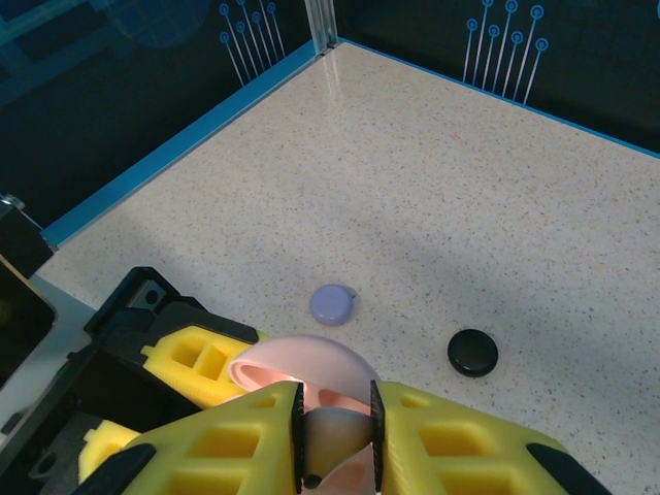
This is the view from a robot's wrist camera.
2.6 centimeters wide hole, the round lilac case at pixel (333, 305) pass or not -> No
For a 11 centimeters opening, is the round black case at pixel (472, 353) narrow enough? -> Yes
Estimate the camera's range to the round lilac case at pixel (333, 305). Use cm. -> Approx. 45.7 centimeters
